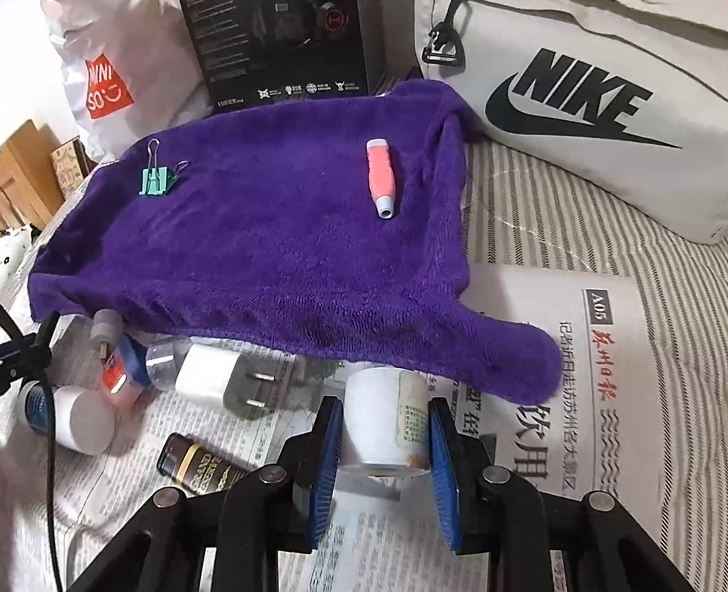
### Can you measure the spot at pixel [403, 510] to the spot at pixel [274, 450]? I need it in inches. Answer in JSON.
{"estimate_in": 2.4}

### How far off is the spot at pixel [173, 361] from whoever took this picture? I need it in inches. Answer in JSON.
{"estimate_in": 5.8}

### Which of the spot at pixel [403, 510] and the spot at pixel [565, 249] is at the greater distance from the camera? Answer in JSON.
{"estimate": "spot at pixel [565, 249]"}

